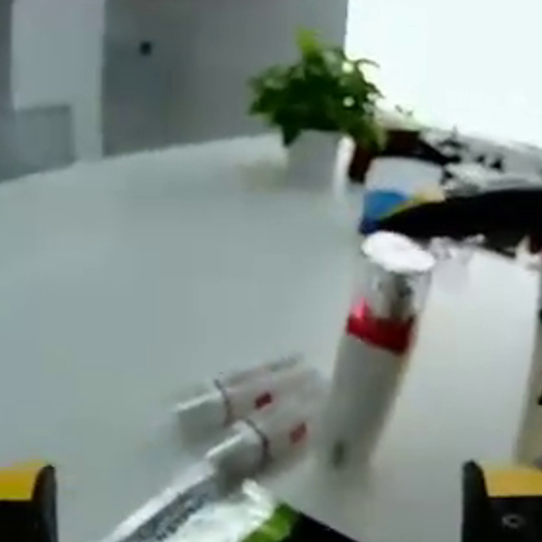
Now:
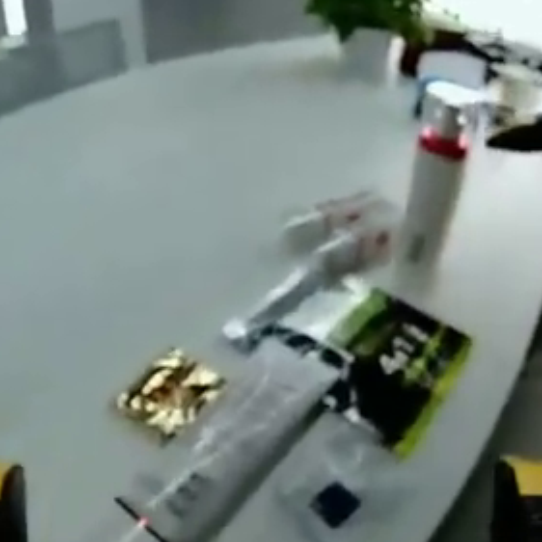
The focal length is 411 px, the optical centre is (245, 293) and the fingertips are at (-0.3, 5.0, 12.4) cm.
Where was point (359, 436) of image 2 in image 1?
out of view
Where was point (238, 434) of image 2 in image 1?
out of view
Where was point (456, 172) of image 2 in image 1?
[397, 360]
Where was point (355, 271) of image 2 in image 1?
[261, 473]
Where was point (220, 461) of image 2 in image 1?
out of view
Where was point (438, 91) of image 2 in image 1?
[380, 253]
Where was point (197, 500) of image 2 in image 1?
out of view
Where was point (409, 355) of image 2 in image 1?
out of view
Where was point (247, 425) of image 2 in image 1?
out of view
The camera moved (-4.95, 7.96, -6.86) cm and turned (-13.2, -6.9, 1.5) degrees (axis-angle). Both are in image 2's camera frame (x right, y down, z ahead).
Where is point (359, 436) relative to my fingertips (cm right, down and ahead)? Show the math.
Same point in image 1: out of view, so can't triangulate
Depth ≈ 23.8 cm
Right of the camera ≈ 7.1 cm
Down from the camera ≈ 8.9 cm
Offset = (right, down, depth) − fingertips = (7.1, 8.9, 23.8) − (-0.3, 5.0, 12.4) = (7.4, 3.9, 11.4) cm
If I closed now, would that point be between the fingertips? no
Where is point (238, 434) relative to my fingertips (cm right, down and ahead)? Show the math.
Same point in image 1: out of view, so can't triangulate
Depth ≈ 22.0 cm
Right of the camera ≈ -0.4 cm
Down from the camera ≈ 7.9 cm
Offset = (right, down, depth) − fingertips = (-0.4, 7.9, 22.0) − (-0.3, 5.0, 12.4) = (-0.1, 2.9, 9.6) cm
If I closed now, would that point be between the fingertips? no
